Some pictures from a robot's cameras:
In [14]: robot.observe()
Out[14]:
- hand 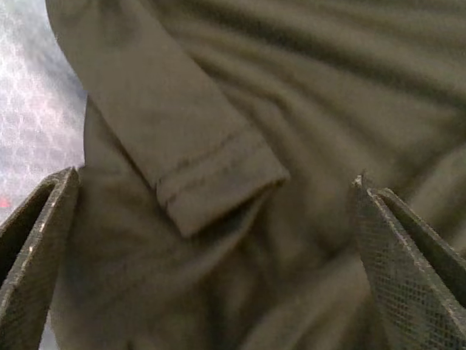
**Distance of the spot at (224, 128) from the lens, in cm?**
Looking through the camera, the spot at (224, 128) is about 13 cm away.

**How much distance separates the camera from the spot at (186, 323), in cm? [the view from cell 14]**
The camera depth at the spot at (186, 323) is 16 cm.

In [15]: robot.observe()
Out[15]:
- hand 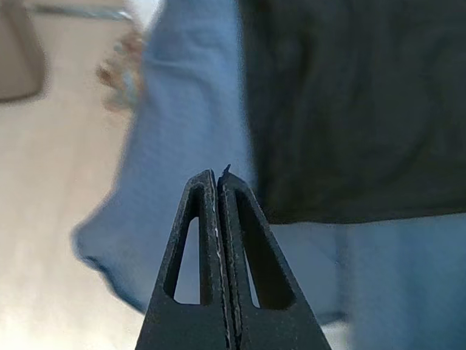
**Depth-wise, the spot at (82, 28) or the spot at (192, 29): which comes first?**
In the comparison between the spot at (82, 28) and the spot at (192, 29), the closer to the camera is the spot at (192, 29).

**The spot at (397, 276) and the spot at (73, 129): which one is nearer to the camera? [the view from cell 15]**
Depth-wise, of the spot at (397, 276) and the spot at (73, 129), the nearer is the spot at (397, 276).

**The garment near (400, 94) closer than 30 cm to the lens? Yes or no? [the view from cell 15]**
no

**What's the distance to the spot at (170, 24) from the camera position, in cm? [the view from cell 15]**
The distance from the camera to the spot at (170, 24) is 41 cm.

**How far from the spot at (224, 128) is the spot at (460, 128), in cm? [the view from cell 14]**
The real-world distance between the spot at (460, 128) and the spot at (224, 128) is approximately 11 cm.

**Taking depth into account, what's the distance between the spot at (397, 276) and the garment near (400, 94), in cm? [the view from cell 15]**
A straight line from the spot at (397, 276) to the garment near (400, 94) would be 15 cm long.

